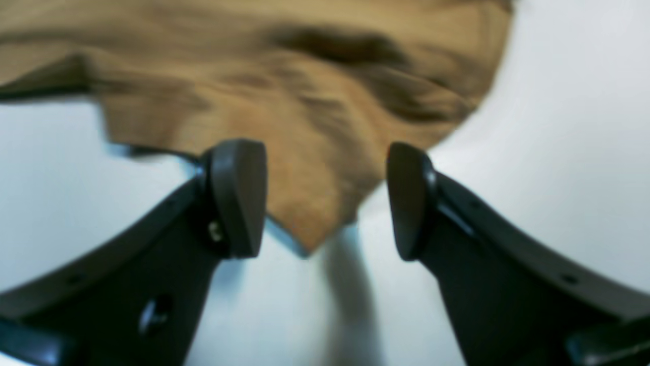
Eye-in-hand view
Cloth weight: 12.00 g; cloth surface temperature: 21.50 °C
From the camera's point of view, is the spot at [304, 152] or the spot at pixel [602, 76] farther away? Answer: The spot at pixel [602, 76] lies farther out.
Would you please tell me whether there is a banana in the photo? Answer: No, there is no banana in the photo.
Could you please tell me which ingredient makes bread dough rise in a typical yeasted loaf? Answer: Yeast makes the dough rise by producing carbon dioxide gas.
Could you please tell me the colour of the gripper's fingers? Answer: The gripper's fingers are black.
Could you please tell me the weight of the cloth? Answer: The cloth weighs 12.00 g.
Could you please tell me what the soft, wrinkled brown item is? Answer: It appears to be a piece of brown cloth.
